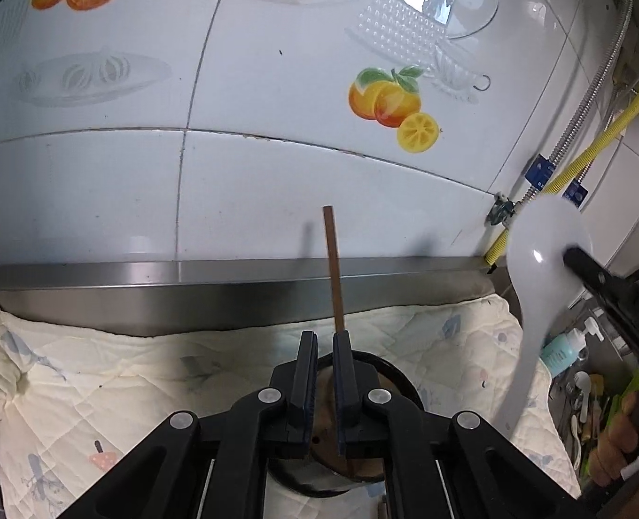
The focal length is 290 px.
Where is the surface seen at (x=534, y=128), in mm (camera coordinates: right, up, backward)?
(266, 164, -257)

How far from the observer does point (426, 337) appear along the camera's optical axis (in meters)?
0.382

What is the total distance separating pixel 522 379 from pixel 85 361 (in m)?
0.351

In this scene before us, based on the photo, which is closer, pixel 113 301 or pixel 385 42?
pixel 385 42

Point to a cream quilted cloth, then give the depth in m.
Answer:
[113, 388], 0.207 m

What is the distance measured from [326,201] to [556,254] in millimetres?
191

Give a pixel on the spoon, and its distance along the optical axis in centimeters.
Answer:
(543, 260), 16.6 centimeters

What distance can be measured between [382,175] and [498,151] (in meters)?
0.159

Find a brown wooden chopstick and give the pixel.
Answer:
(335, 275)

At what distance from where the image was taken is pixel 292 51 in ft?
0.461

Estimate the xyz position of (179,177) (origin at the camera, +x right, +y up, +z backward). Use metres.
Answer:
(-0.094, 0.055, -0.173)

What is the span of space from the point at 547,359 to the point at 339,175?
54.4 cm

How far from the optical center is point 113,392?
0.669 feet

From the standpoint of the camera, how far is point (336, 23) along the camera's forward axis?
0.133m

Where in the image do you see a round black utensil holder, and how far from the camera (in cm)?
[391, 374], 21.6 cm

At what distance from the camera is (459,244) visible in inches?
14.81

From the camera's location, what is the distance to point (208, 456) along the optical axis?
61mm

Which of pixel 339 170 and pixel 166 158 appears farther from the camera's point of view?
pixel 339 170

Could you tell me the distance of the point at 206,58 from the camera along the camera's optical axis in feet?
0.410

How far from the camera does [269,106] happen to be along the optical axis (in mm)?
163

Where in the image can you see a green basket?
(636, 384)

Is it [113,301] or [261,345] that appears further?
[261,345]
